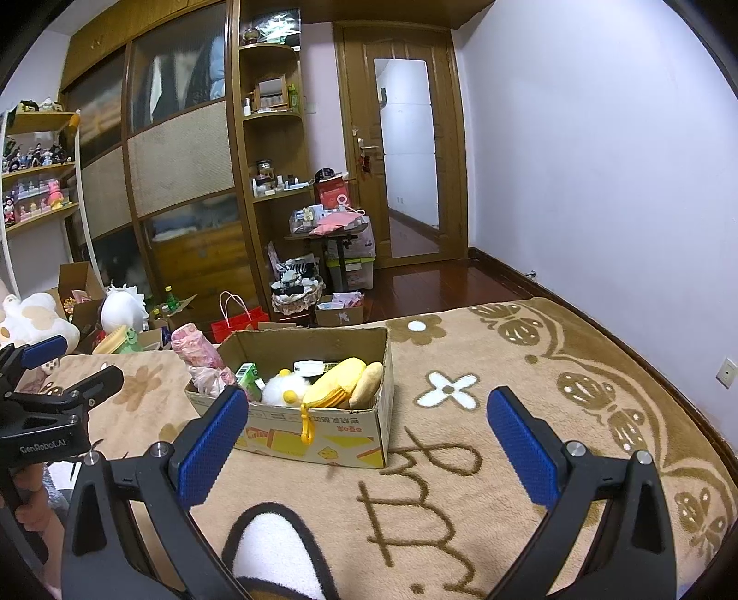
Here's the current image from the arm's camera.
(1) Between the yellow pouch at pixel (339, 379) and the spot at (461, 72), which is nearer the lens?
Solution: yellow pouch at pixel (339, 379)
(2) Between the spot at (246, 159) and the spot at (207, 242), which is nearer the lens?
Solution: spot at (246, 159)
(3) Between the spot at (610, 275) and the spot at (322, 399), which is nearer the lens?
Solution: spot at (322, 399)
